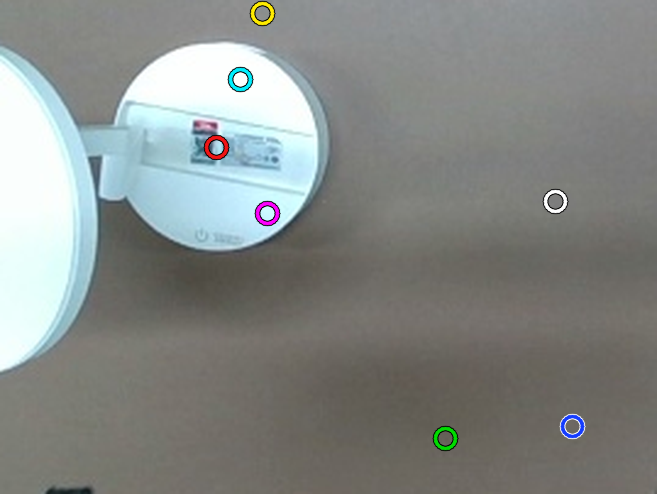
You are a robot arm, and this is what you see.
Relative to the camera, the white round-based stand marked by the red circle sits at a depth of 54.3 centimeters.
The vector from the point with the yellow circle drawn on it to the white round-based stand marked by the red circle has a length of 8.3 centimeters.
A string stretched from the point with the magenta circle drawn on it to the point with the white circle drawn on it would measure 16.7 centimeters.
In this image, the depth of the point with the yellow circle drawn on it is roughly 54.9 centimeters.
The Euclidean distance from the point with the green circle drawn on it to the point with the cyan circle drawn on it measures 24.8 centimeters.
